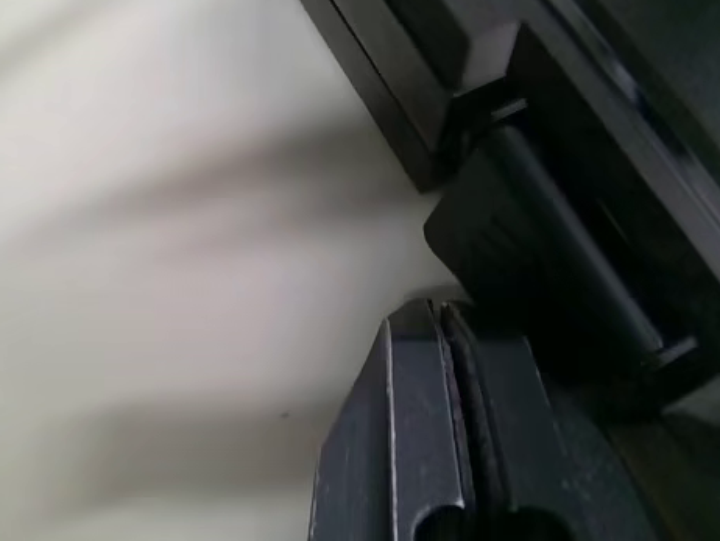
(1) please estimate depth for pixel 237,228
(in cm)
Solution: 10.5 centimetres
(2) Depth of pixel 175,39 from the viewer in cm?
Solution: 11.6 centimetres
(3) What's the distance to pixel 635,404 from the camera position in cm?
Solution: 7.1 centimetres
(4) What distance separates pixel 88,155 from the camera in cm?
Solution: 11.0 centimetres
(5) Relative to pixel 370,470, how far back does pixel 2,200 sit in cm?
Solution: 4.6 centimetres
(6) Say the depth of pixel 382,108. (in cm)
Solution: 10.7 centimetres
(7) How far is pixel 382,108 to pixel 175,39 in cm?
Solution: 4.3 centimetres
